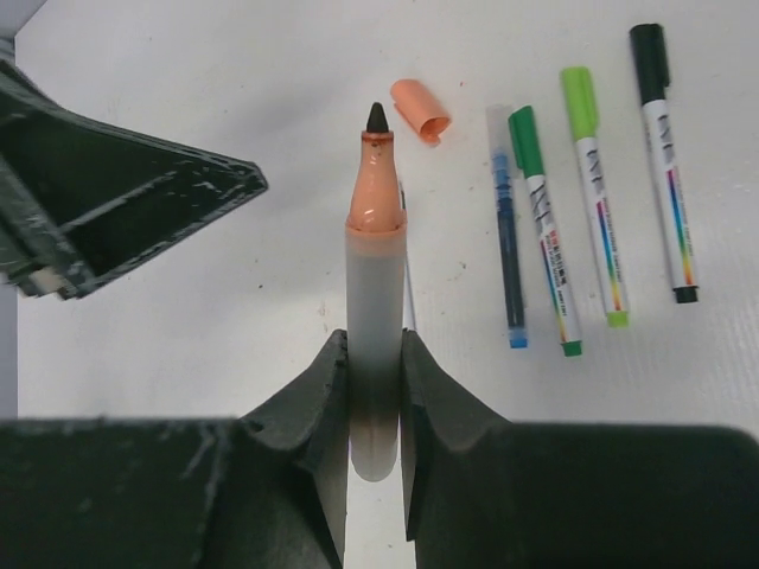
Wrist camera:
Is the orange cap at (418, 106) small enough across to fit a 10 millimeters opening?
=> no
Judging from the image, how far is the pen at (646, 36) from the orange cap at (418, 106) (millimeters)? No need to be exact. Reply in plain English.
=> They're about 123 millimeters apart.
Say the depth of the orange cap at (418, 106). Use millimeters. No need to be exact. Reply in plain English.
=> Estimated at 283 millimeters.
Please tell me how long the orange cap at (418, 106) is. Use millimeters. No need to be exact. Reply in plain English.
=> Around 42 millimeters long.
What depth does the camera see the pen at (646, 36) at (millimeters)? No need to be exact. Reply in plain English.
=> It's roughly 225 millimeters from the lens.
